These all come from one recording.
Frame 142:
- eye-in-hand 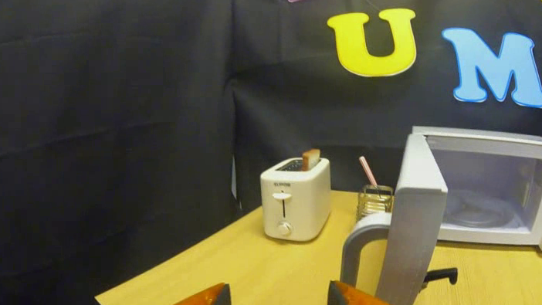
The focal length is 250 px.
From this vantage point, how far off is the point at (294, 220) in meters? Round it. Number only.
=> 0.50
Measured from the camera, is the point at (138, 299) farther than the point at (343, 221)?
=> nope
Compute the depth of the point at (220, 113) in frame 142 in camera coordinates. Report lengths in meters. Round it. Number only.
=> 0.99
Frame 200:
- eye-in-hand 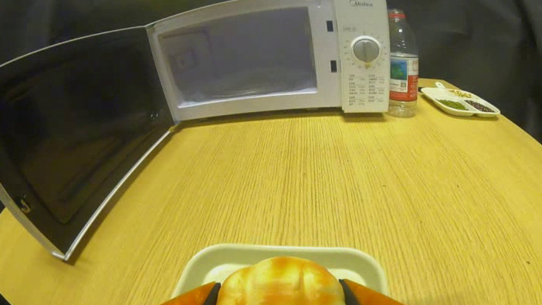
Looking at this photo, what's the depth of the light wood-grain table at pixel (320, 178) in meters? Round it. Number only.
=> 0.26
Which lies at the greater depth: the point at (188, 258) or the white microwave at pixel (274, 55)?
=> white microwave at pixel (274, 55)
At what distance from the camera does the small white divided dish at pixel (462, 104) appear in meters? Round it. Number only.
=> 0.40
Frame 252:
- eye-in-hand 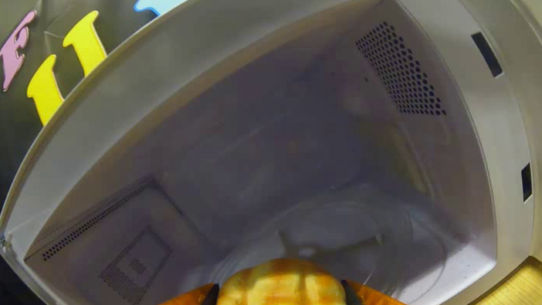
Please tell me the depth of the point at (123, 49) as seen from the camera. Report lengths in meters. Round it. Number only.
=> 0.08
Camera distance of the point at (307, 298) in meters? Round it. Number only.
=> 0.10
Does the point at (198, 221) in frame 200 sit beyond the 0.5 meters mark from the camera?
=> nope
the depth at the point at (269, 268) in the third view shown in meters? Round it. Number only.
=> 0.12
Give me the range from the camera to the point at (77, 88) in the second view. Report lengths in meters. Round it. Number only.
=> 0.23
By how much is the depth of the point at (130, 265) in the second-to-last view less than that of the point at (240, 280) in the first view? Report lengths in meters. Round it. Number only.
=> 0.19
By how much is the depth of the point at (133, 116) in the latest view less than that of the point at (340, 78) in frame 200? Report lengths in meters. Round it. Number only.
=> 0.28
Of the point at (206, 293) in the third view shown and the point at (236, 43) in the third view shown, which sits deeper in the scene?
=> point at (206, 293) in the third view shown
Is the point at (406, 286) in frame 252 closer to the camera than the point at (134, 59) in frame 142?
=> yep
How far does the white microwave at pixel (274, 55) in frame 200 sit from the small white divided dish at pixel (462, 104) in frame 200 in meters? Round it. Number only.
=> 0.38
